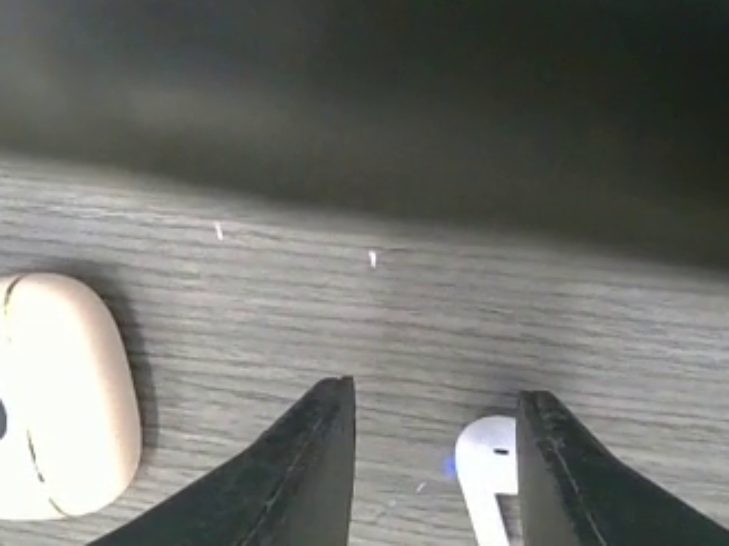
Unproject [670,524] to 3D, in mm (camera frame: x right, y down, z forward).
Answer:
(30, 24, 81)

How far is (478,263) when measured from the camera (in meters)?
0.173

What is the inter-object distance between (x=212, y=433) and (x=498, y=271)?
7.5cm

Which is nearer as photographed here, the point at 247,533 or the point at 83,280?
the point at 247,533

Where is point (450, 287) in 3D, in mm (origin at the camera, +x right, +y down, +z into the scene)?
(18, 3, 176)

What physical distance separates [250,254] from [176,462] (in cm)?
5.2

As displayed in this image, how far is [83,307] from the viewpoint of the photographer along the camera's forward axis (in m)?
0.187

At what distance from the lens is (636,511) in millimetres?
85

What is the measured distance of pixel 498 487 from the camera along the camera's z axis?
0.170 metres

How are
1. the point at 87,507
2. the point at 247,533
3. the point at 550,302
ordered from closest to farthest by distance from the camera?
the point at 247,533
the point at 550,302
the point at 87,507

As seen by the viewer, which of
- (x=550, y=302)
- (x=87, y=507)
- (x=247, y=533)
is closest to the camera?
(x=247, y=533)

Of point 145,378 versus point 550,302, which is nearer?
point 550,302

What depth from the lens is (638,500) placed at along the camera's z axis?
89mm

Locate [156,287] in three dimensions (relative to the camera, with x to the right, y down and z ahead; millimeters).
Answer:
(-45, 3, 197)

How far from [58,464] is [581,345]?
0.361ft

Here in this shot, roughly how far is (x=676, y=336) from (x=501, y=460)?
0.042 meters

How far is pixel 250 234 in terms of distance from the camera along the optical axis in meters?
0.188

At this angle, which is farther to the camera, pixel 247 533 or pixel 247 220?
pixel 247 220

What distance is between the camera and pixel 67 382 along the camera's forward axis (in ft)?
0.600

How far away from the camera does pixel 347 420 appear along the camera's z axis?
5.25 inches

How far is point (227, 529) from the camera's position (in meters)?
0.083

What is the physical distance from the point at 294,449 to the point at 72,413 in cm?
9.0

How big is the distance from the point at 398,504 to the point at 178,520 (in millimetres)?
106
